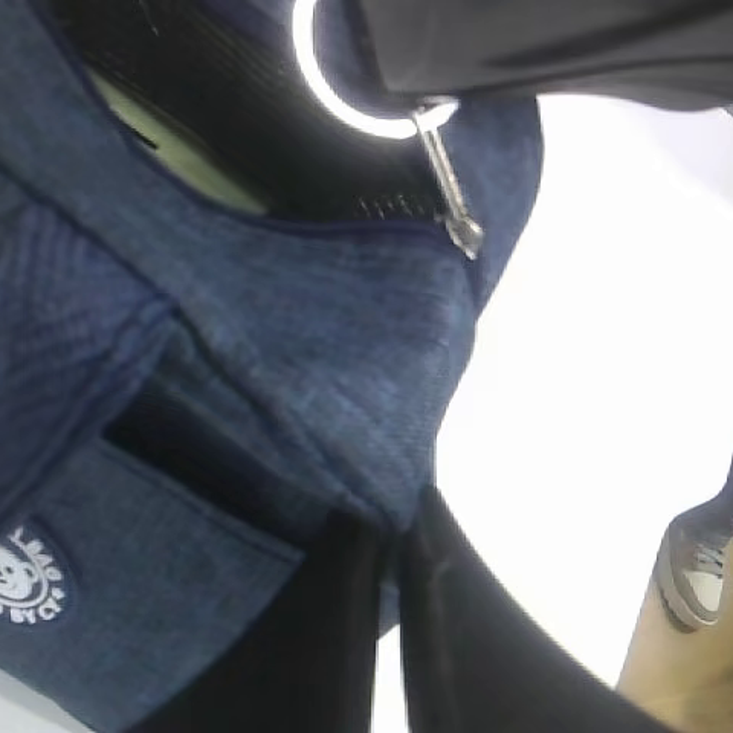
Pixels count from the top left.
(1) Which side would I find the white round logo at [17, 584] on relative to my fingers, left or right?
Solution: left
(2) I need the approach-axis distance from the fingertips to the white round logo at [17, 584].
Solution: 0.7 in
